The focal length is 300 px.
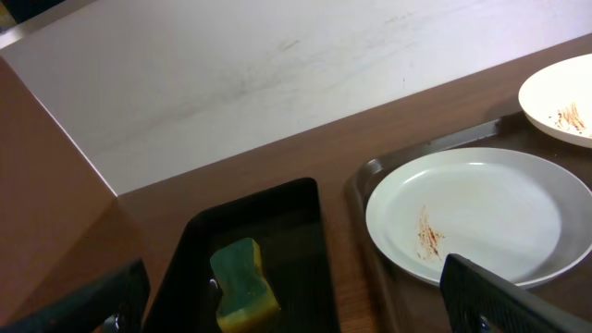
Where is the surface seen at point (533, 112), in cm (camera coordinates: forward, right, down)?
(35.3, 28.1, -6.5)

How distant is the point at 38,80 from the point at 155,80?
241 mm

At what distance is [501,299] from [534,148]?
1.165 ft

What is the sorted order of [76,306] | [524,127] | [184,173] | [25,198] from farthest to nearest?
[184,173] → [25,198] → [524,127] → [76,306]

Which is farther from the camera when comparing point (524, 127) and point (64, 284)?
point (64, 284)

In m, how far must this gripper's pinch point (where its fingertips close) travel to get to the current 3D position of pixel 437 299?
0.198

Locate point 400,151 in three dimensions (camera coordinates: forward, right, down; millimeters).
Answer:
(420, 144, -22)

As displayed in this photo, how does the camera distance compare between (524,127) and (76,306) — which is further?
(524,127)

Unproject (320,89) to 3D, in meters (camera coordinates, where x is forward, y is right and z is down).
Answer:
(0.590, 0.045, -0.153)

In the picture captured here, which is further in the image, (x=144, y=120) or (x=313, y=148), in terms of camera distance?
(x=144, y=120)

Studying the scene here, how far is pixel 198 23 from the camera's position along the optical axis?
0.533 metres

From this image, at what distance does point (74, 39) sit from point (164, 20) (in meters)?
0.181

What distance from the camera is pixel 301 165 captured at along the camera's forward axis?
513 mm

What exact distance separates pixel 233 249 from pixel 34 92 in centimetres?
59.0

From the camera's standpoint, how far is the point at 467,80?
552 mm

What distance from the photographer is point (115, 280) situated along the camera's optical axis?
0.255ft

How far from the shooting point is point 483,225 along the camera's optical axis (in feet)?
0.922

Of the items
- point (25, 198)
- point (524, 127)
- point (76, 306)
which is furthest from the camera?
point (25, 198)

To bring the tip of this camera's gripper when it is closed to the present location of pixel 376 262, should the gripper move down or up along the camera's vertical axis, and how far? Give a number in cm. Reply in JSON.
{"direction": "down", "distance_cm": 5.8}

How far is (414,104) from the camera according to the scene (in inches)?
21.64

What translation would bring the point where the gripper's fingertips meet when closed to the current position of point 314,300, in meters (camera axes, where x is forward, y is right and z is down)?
(0.185, 0.017, 0.091)

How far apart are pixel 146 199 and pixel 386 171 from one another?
1.653 ft

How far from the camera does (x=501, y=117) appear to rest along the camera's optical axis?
15.31 inches

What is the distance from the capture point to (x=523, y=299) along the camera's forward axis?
6.8cm

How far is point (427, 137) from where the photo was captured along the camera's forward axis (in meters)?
0.442

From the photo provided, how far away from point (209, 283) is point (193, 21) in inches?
17.44

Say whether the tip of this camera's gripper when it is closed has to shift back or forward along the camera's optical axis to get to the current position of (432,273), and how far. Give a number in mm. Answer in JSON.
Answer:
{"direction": "forward", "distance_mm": 164}
